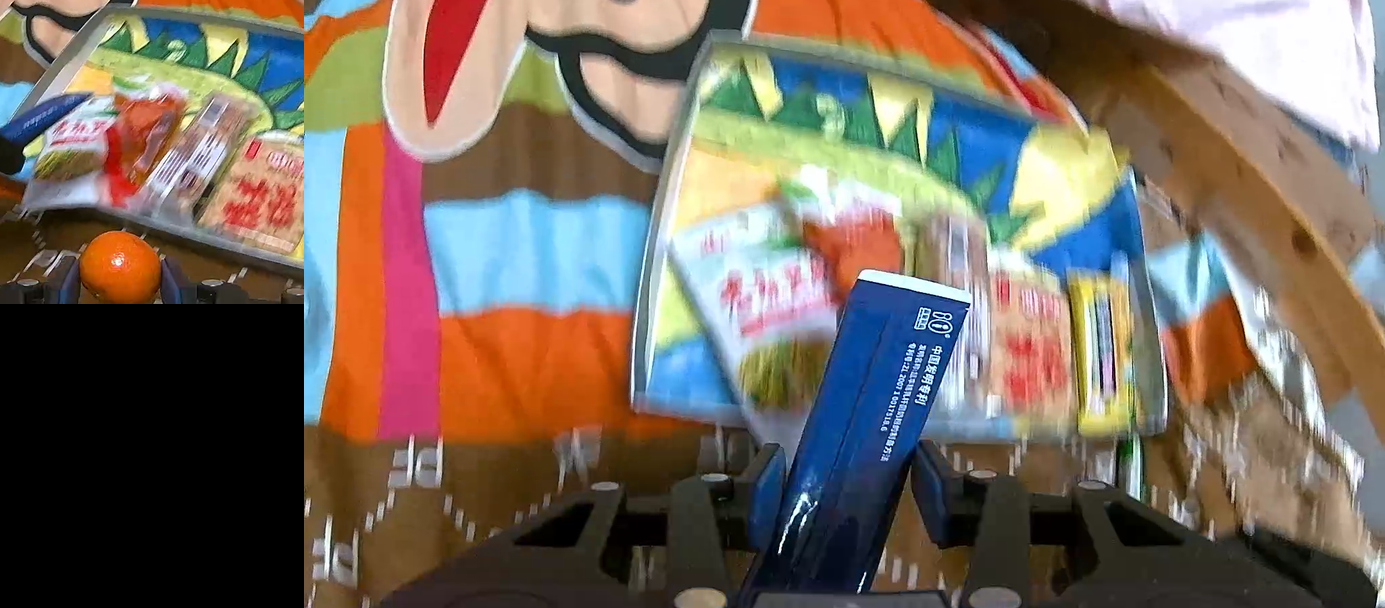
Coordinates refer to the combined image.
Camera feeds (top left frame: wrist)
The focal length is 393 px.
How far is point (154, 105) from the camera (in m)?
0.34
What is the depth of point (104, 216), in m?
0.30
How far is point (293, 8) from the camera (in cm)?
41.9
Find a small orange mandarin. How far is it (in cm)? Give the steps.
Location: (119, 269)
Edge pixels: (104, 302), (137, 236)
Span in pixels = √((137 − 104)² + (302 − 236)²) = 74 px
Actual span ≈ 2.7 cm
Distance = focal length × actual span / span in pixels = 393 × 2.7 / 74 = 14.3 cm
